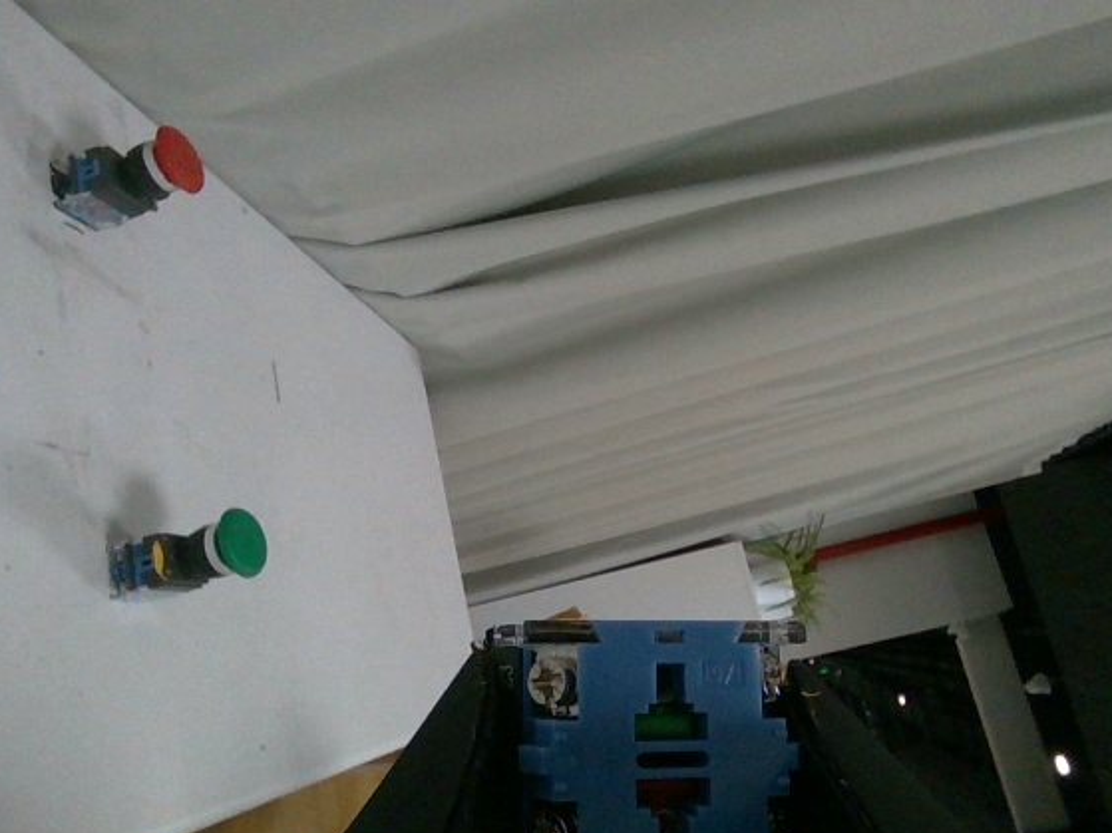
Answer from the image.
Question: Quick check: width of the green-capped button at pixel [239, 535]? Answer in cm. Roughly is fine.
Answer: Around 3 cm

